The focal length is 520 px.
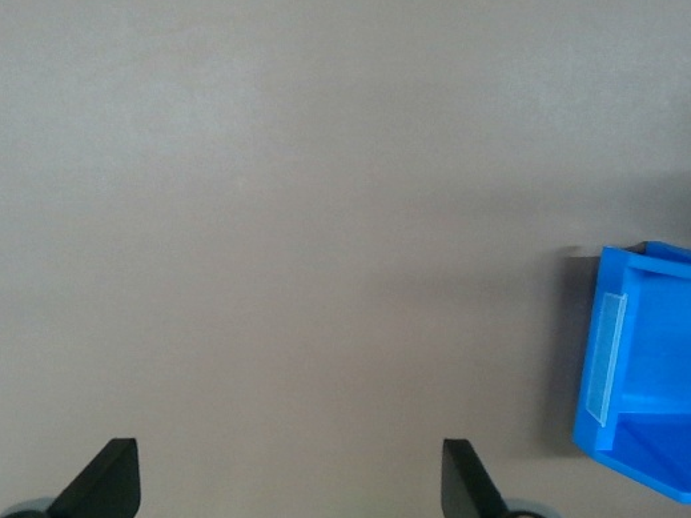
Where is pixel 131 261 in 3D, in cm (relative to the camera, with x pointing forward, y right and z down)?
(59.7, -25.3, 0.3)

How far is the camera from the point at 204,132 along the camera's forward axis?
1.865 feet

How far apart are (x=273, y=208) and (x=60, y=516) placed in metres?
0.492

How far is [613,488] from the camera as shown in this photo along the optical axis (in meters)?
0.673

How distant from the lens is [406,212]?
592 mm

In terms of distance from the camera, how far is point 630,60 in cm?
56.2

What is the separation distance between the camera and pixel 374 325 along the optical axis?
620mm

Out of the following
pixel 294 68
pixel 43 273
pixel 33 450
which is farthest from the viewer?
pixel 33 450

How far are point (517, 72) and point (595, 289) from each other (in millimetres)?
256

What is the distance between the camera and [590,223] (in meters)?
0.597

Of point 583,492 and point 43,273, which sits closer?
point 43,273

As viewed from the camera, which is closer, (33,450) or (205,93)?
(205,93)

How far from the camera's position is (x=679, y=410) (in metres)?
0.655

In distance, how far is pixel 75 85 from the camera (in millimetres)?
554

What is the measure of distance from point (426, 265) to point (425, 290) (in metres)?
0.031

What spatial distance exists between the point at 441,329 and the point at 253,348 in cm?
22.8

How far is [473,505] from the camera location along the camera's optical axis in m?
0.117

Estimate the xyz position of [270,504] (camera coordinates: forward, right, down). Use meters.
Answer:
(0.671, -0.099, 0.327)

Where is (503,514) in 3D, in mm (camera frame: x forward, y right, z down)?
(113, 35, 57)

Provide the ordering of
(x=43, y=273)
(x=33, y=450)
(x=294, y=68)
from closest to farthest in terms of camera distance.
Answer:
(x=294, y=68) → (x=43, y=273) → (x=33, y=450)

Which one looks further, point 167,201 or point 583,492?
point 583,492

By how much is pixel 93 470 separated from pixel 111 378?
0.562 m

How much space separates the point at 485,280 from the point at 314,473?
1.083 feet
